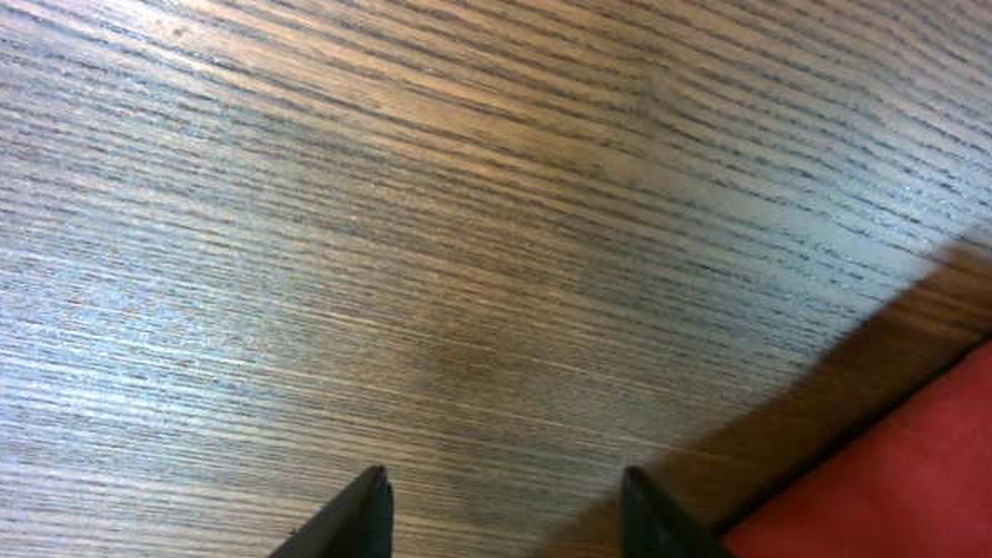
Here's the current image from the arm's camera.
Question: Can you confirm the red shirt near [927, 485] lies to the right of the end effector? Answer in JSON.
Answer: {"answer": true}

Question: What's the remaining forward stroke to the red shirt near [927, 485]? In inches, please. Answer in JSON.
Answer: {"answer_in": 0.7}

